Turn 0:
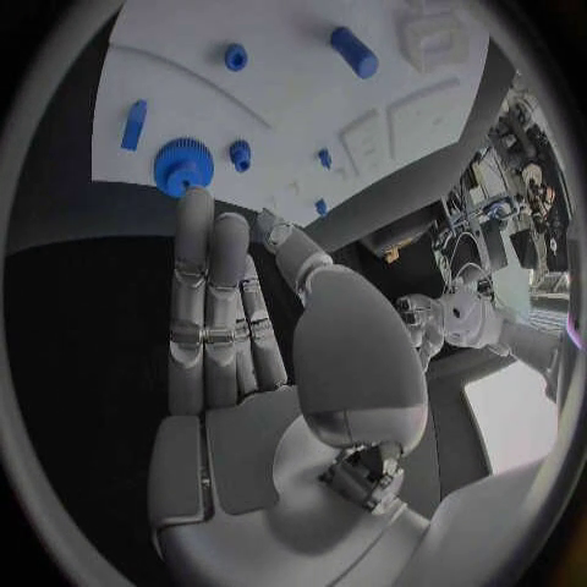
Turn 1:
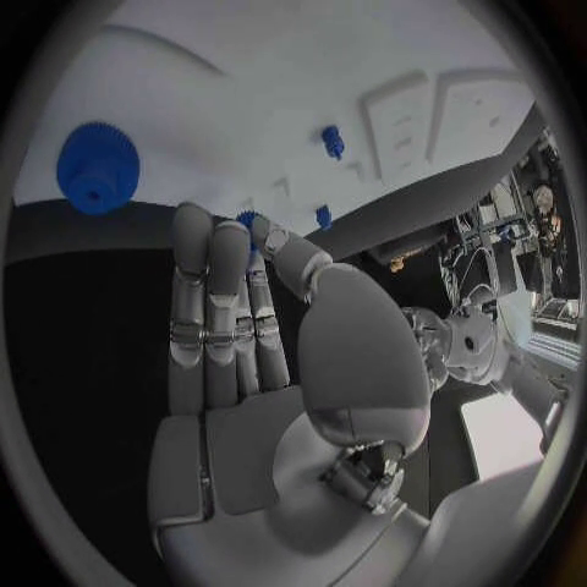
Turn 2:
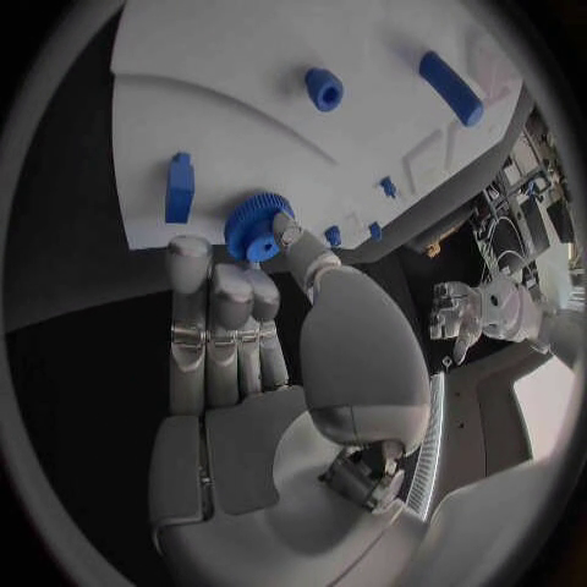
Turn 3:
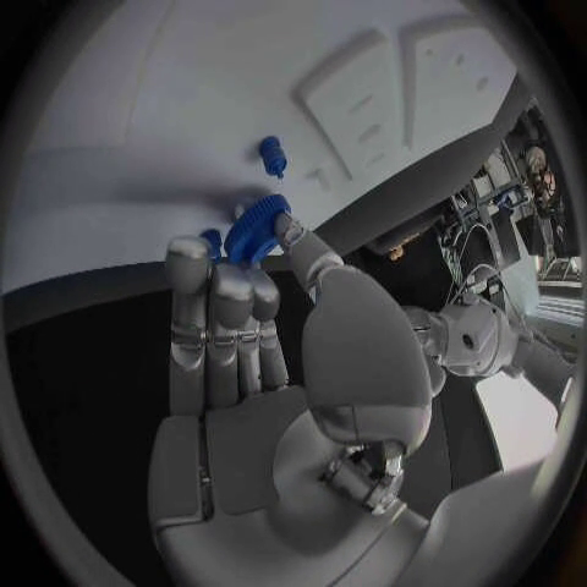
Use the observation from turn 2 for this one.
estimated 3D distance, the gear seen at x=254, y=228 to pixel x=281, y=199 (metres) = 0.028
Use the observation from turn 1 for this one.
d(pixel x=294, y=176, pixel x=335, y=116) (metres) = 0.063
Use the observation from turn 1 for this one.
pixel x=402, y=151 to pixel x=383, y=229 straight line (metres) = 0.311
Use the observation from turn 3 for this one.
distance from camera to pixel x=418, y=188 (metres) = 0.232
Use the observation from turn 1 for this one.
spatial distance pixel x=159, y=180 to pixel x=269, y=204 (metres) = 0.115
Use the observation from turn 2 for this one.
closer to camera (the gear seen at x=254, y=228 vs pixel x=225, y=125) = pixel x=225, y=125
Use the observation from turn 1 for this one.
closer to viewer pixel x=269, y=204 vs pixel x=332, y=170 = pixel x=332, y=170
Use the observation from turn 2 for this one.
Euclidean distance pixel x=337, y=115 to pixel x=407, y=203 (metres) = 0.247
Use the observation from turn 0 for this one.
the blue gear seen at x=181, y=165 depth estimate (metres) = 0.110
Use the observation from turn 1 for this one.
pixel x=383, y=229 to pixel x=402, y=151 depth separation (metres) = 0.275
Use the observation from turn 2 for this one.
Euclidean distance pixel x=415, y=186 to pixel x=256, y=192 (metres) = 0.212
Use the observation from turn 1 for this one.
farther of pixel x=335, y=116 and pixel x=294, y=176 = pixel x=294, y=176
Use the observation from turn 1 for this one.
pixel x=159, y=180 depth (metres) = 0.091
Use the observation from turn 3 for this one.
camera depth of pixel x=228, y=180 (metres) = 0.097
